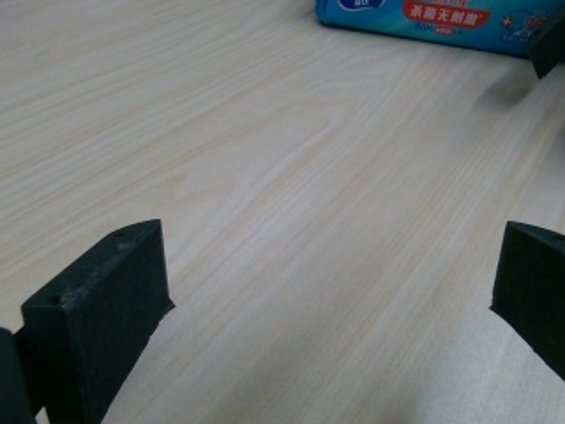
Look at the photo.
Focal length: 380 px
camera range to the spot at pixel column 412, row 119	22.5 cm
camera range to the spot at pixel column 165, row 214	17.1 cm
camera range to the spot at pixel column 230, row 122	21.7 cm
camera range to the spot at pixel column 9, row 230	16.2 cm
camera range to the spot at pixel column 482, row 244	16.4 cm
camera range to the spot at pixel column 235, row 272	15.2 cm
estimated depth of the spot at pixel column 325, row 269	15.3 cm
